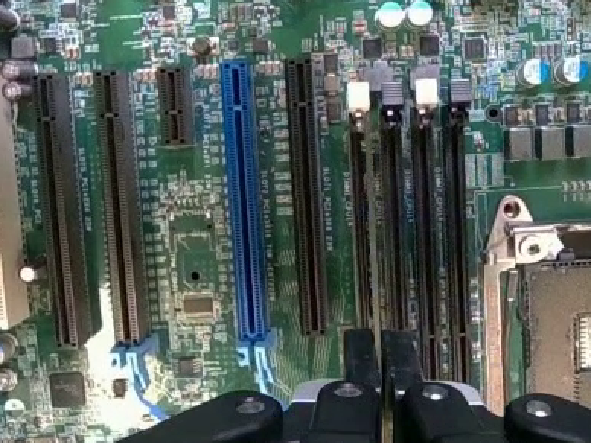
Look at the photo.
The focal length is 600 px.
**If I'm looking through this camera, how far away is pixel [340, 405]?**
10.7 centimetres

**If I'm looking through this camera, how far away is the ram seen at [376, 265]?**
20.2 centimetres

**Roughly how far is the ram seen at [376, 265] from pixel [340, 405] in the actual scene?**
9.9 centimetres

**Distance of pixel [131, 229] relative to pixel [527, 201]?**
13.3 centimetres

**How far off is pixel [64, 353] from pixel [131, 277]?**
4.0 centimetres

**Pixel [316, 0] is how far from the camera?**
19.4 centimetres

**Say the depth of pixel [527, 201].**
19.8 centimetres

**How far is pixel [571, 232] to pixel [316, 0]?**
11.5 centimetres

